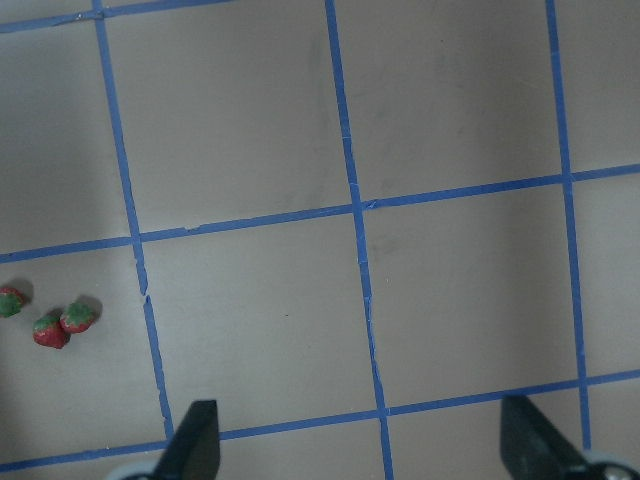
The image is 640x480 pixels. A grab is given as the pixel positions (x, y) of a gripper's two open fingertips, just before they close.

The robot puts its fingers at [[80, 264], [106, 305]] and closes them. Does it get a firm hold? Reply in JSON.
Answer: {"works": false, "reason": "misses"}

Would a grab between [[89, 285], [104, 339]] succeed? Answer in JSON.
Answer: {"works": false, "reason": "slips"}

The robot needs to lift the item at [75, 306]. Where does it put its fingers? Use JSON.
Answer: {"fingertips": [[69, 294], [94, 335]]}

